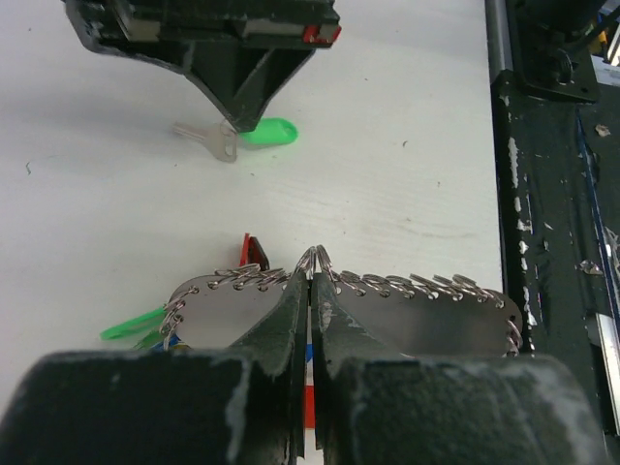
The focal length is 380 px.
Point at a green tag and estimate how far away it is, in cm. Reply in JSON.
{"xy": [274, 131], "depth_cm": 25.8}
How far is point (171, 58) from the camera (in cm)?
14.8
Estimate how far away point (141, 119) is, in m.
0.26
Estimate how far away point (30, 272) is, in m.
0.20
